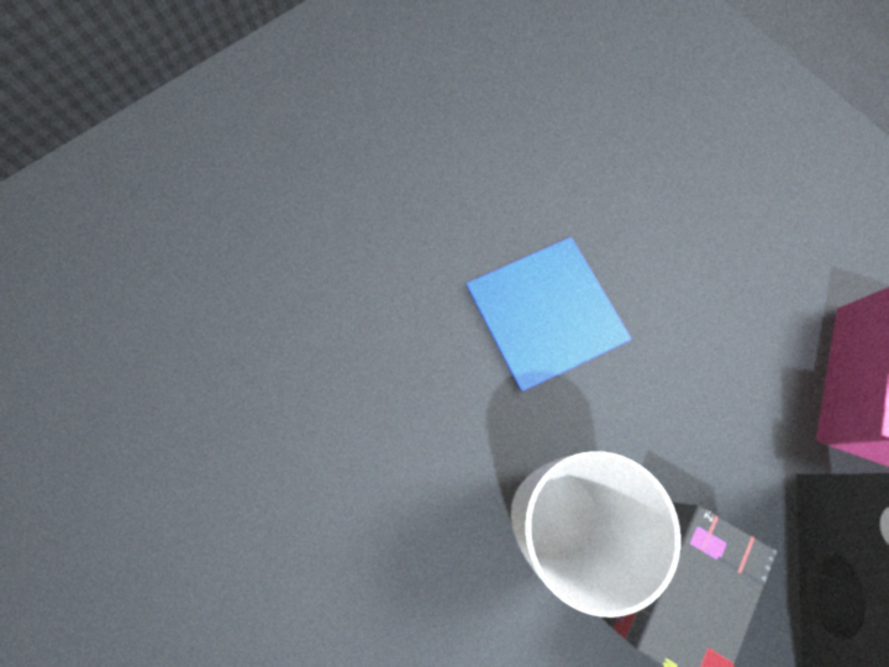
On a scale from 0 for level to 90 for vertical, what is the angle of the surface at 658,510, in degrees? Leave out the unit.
89

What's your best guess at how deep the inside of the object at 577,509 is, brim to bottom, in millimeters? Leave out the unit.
90

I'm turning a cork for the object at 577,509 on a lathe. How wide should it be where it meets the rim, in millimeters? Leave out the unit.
60

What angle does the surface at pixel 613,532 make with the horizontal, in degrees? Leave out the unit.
84

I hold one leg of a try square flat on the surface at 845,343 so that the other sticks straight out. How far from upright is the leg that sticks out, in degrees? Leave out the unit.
90

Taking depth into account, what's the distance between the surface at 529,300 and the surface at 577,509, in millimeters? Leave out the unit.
131

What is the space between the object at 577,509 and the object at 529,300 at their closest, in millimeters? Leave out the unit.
48

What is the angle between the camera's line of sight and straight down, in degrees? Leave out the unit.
16

